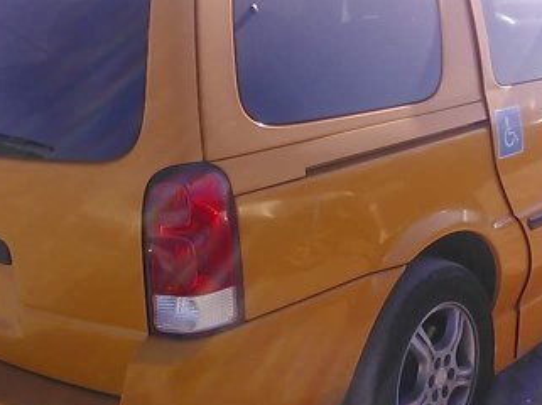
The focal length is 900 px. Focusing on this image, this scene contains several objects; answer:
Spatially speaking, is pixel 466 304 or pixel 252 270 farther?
pixel 466 304

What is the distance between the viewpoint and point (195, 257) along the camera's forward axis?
2.15 meters

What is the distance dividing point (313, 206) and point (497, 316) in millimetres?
1146

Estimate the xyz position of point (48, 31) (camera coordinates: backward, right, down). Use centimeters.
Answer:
(-240, -58, -44)

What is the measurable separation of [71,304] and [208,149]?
55 centimetres

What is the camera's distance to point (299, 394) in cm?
239

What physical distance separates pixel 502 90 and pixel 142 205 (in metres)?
1.40

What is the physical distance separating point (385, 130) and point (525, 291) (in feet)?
3.53

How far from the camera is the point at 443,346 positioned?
292 cm

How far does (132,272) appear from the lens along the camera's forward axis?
2195 mm

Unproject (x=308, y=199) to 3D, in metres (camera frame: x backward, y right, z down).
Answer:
(-2.32, 0.10, -0.01)

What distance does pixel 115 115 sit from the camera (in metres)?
2.20

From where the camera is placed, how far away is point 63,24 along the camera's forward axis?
2.37 m

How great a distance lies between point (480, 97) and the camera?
9.42 feet

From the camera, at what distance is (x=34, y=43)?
7.94 feet

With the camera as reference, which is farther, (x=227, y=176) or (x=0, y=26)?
(x=0, y=26)

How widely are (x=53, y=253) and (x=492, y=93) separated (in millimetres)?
1494

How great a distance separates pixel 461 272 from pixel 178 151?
1160mm

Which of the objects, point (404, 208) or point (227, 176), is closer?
point (227, 176)

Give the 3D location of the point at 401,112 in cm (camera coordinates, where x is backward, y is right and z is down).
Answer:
(-261, 38, -26)

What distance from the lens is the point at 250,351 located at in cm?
224
